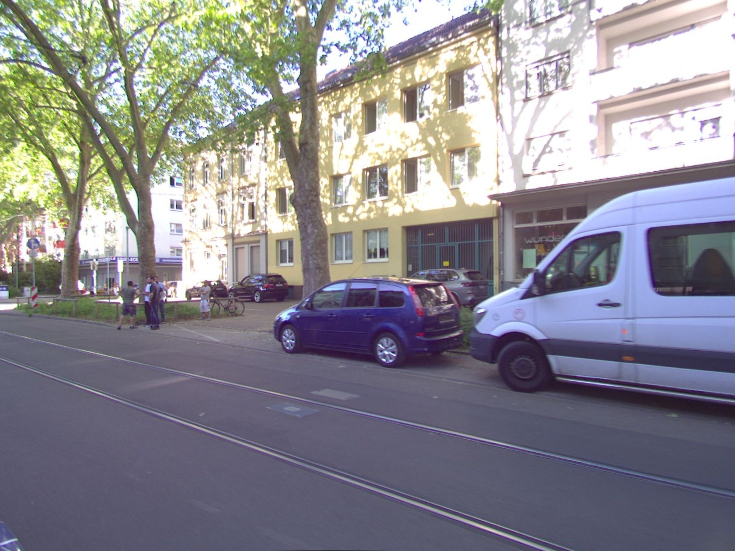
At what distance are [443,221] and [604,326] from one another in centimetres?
1712

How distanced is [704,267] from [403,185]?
19596mm

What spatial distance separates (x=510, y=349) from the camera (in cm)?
703

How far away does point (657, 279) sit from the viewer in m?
5.46

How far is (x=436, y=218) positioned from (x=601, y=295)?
17135 mm

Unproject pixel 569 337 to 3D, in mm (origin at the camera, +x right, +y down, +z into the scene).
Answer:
(2563, 773, 6062)

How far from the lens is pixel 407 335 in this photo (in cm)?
791

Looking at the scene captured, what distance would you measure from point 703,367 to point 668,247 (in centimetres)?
131

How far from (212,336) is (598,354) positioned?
9.97 metres

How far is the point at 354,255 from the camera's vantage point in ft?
85.8

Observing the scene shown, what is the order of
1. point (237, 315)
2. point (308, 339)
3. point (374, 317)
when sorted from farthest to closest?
1. point (237, 315)
2. point (308, 339)
3. point (374, 317)

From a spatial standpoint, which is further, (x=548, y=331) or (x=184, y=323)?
(x=184, y=323)

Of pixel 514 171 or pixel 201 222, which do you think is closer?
pixel 514 171

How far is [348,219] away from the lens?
2638 cm

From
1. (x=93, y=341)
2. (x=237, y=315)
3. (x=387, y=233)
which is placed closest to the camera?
(x=93, y=341)

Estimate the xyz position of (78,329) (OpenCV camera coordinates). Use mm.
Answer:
(-9940, 1807, 15085)

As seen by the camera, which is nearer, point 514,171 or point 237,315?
point 237,315

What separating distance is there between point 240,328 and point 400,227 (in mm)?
12069

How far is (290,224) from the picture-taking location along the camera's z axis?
29.8 m

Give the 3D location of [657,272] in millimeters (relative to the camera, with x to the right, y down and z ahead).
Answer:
(3279, -33, 5460)

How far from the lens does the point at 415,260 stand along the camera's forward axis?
970 inches

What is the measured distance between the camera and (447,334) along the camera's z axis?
26.8ft

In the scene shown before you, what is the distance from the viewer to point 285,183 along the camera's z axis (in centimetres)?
3014
